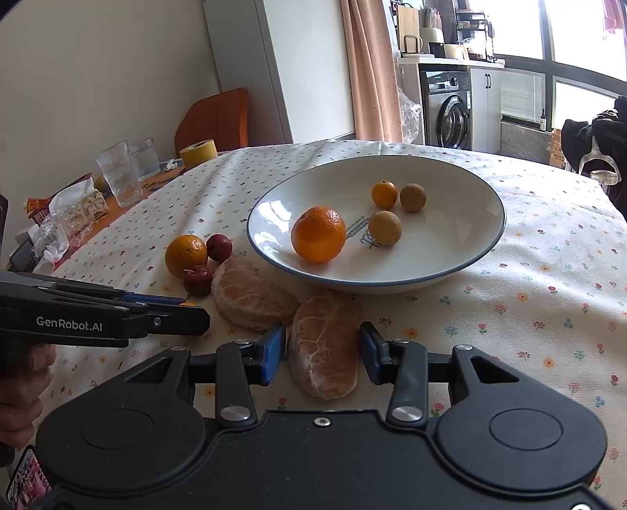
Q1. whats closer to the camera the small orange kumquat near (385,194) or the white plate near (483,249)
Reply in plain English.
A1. Between the small orange kumquat near (385,194) and the white plate near (483,249), the one more in the foreground is the white plate.

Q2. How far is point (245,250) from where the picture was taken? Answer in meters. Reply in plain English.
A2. From where the picture was taken, point (245,250) is about 0.263 meters away.

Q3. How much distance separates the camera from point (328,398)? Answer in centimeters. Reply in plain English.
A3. Measured from the camera, point (328,398) is 12.0 centimeters away.

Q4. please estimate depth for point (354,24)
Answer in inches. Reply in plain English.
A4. The distance from the camera to point (354,24) is 36.2 inches.

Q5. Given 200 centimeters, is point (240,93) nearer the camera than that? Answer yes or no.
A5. Yes.

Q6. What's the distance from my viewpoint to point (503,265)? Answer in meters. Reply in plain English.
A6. Along the camera's viewing axis, point (503,265) is 0.190 meters out.

